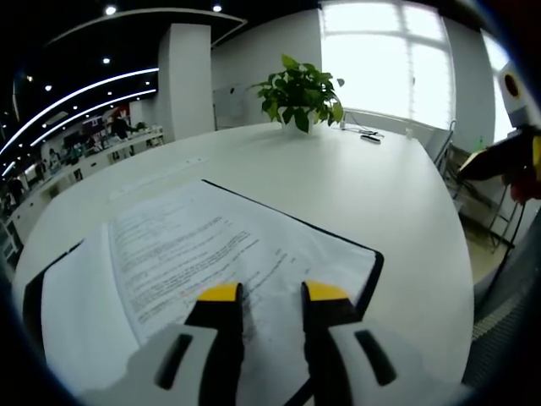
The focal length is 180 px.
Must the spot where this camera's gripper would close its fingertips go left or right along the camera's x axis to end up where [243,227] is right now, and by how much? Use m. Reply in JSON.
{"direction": "left", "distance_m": 0.034}

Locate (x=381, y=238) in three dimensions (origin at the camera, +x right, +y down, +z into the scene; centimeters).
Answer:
(12.3, 3.9, 17.0)

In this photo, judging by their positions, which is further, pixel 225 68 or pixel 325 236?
pixel 225 68

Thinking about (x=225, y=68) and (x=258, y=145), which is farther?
(x=225, y=68)

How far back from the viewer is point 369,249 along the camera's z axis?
0.16 m

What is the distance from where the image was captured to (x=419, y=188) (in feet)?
0.92

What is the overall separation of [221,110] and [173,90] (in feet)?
4.01

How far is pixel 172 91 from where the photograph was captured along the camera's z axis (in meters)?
1.89

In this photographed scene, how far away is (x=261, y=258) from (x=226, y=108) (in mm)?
3455

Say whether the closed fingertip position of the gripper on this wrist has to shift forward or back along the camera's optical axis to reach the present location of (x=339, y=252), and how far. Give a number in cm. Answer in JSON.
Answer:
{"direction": "forward", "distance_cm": 2.6}

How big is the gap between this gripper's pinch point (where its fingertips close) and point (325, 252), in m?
0.05

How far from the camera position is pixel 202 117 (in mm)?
2460

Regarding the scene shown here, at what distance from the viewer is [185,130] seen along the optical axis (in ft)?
7.62

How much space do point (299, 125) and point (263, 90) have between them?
270 millimetres

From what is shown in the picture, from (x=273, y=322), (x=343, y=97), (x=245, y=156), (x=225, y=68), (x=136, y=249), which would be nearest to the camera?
(x=273, y=322)

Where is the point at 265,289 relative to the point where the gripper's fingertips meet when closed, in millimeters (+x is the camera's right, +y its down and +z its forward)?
(-9, 3, 1)

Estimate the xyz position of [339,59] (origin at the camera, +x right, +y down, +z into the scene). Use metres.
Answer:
(0.870, -1.859, 1.623)

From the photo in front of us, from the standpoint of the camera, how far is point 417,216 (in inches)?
7.78

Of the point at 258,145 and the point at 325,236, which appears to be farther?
the point at 258,145

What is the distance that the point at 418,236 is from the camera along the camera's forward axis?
0.16 metres

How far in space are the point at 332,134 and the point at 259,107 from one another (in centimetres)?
228.0

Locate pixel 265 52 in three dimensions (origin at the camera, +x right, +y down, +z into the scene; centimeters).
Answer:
(-10.6, -247.7, 216.0)

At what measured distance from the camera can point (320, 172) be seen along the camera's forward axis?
34.1cm

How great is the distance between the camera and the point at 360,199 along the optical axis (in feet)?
0.81

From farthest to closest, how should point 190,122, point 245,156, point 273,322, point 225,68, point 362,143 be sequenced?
point 225,68 → point 190,122 → point 362,143 → point 245,156 → point 273,322

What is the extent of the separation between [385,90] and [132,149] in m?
5.11

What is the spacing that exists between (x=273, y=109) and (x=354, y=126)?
92.9 centimetres
